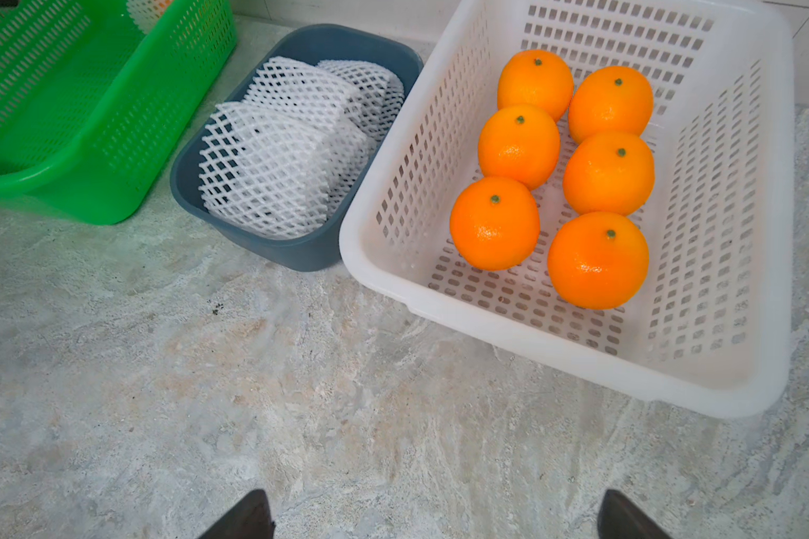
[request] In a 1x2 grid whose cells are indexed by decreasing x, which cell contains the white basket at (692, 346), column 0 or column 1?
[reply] column 0
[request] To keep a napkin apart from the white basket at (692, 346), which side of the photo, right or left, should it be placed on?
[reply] left
